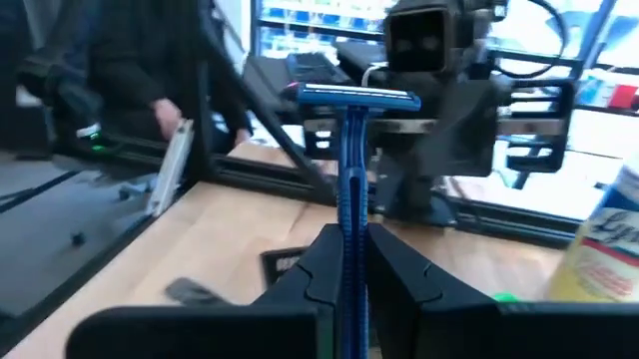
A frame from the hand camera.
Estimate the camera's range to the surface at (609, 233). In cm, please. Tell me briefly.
The range from the camera to the surface at (609, 233) is 31.8cm.
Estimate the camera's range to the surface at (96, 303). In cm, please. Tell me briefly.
The range from the camera to the surface at (96, 303) is 32.4cm.
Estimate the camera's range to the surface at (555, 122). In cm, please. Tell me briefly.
The range from the camera to the surface at (555, 122) is 19.0cm.
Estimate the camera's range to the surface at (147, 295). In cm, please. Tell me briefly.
The range from the camera to the surface at (147, 295) is 33.9cm.
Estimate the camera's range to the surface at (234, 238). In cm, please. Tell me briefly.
The range from the camera to the surface at (234, 238) is 43.4cm.
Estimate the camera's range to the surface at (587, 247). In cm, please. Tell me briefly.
The range from the camera to the surface at (587, 247) is 34.1cm.
